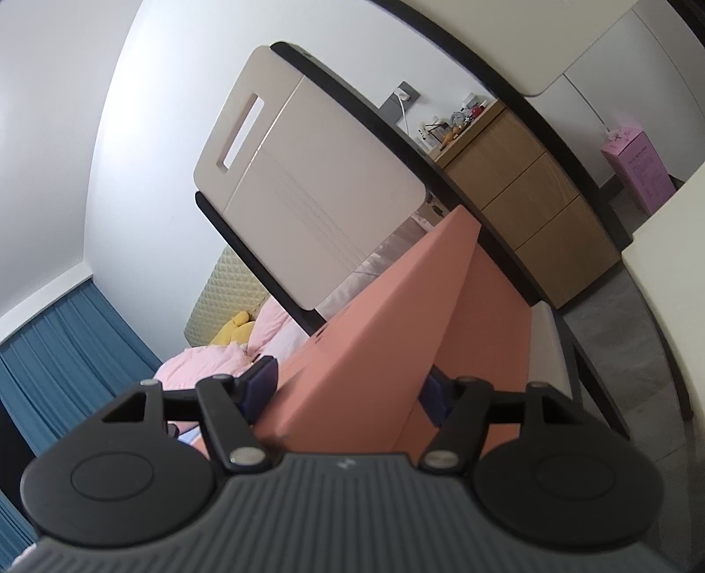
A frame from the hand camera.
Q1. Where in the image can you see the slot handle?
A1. 233,163

